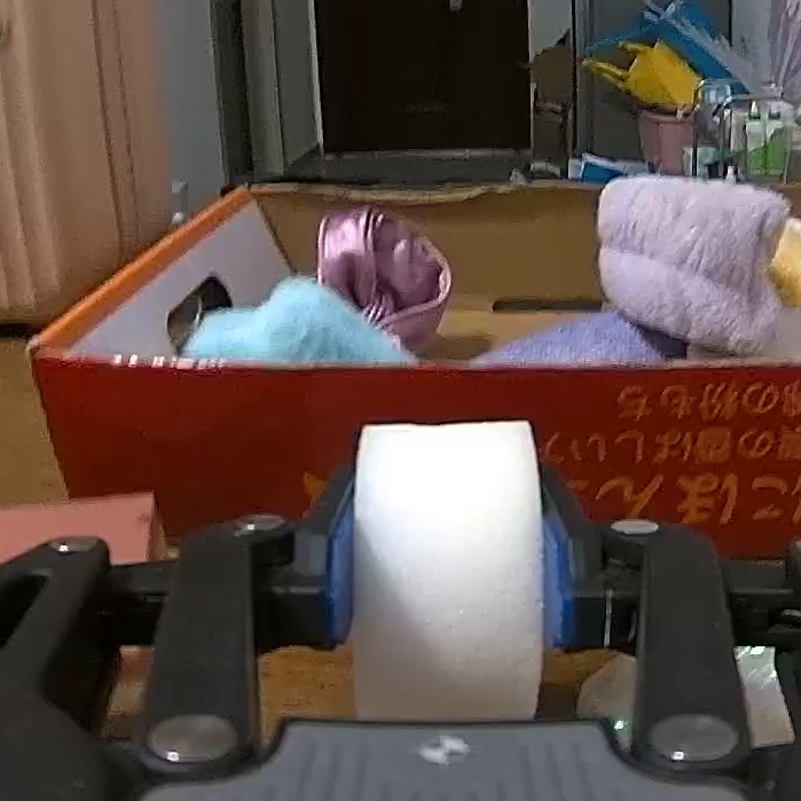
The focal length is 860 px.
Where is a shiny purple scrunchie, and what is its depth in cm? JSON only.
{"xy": [371, 259], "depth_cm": 37.5}
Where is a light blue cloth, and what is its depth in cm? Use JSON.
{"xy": [301, 327], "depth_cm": 24.1}
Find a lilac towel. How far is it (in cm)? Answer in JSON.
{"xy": [683, 249], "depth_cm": 27.6}
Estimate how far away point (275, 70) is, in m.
4.042
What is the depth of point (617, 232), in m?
0.318
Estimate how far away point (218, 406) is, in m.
0.244
